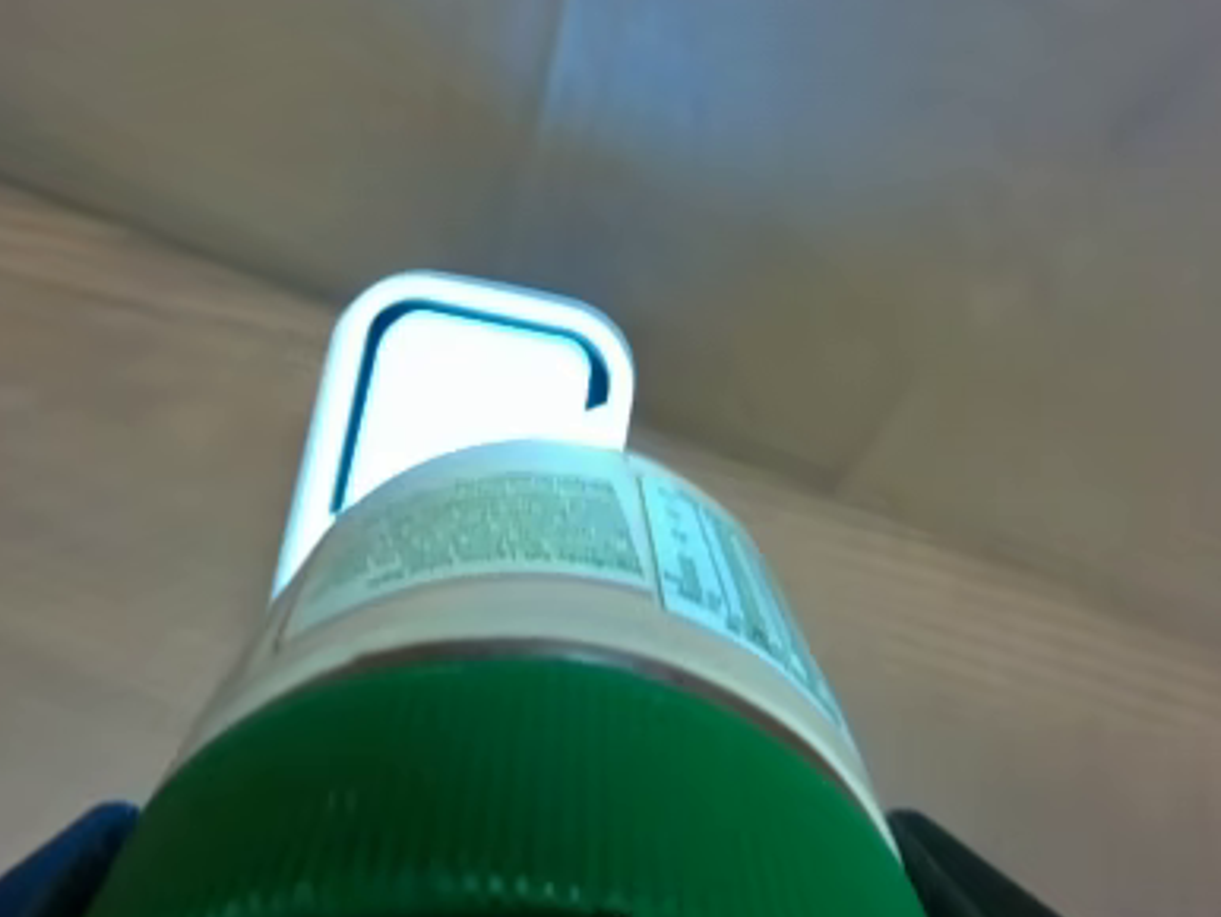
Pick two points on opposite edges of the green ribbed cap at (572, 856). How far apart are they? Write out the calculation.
Actual size ≈ 5.4 cm
Edges: (121, 858), (889, 856)
Size in pixels = √((889 − 121)² + (858 − 856)²) = 768 px
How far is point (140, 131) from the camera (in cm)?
38.7
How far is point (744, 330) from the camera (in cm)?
36.3
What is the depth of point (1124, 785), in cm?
36.0
